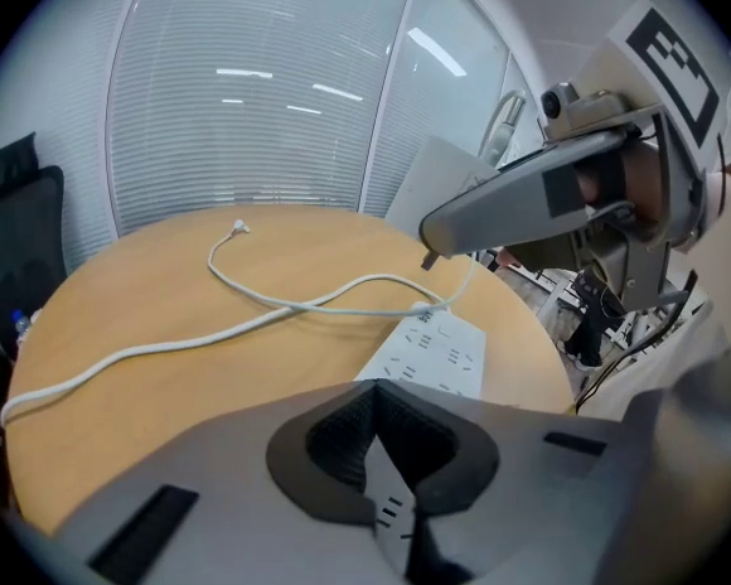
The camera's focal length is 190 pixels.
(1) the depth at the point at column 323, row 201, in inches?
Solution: Somewhere near 31.5 inches.
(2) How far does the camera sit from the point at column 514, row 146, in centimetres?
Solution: 132.0 centimetres or so.
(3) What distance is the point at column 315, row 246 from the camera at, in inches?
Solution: Roughly 14.2 inches from the viewpoint.
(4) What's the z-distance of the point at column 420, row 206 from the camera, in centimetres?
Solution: Roughly 9.6 centimetres from the viewpoint.
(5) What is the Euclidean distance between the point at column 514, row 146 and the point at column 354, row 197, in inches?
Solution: Around 76.3 inches.
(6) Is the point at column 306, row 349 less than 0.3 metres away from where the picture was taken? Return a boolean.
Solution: true
